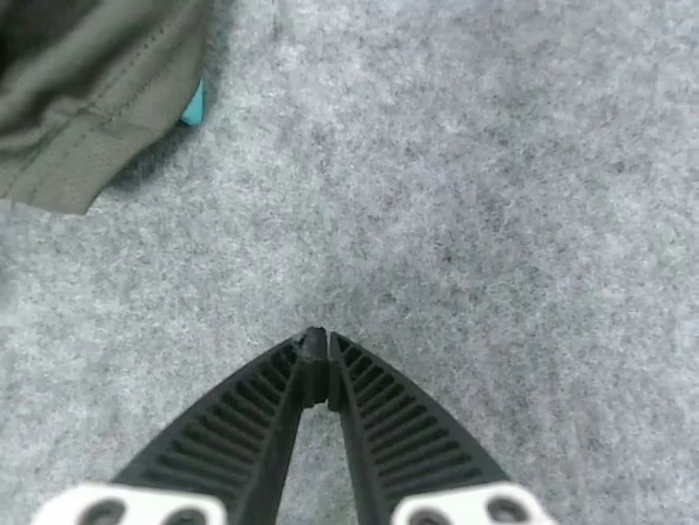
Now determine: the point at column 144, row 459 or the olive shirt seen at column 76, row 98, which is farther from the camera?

The olive shirt seen at column 76, row 98

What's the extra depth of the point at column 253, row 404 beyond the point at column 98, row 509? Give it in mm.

35 millimetres

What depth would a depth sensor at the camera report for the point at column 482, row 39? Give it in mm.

157 millimetres

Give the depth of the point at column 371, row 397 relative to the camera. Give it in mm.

108 millimetres

